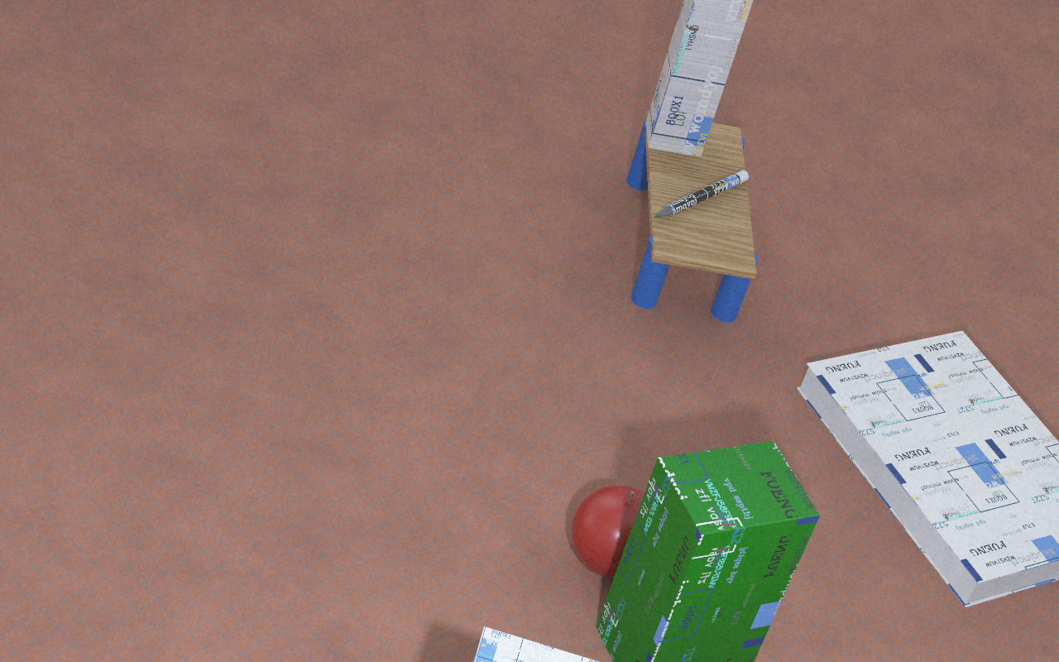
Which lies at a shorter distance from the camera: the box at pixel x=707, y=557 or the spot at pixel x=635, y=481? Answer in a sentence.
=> Comparing the box at pixel x=707, y=557 with the spot at pixel x=635, y=481, the nearer to the camera is the box at pixel x=707, y=557.
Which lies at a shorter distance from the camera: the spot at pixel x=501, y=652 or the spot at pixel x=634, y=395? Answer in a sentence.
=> Comparing the spot at pixel x=501, y=652 with the spot at pixel x=634, y=395, the nearer to the camera is the spot at pixel x=501, y=652.
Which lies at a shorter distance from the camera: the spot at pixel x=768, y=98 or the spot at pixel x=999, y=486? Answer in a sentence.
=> Comparing the spot at pixel x=768, y=98 with the spot at pixel x=999, y=486, the nearer to the camera is the spot at pixel x=999, y=486.
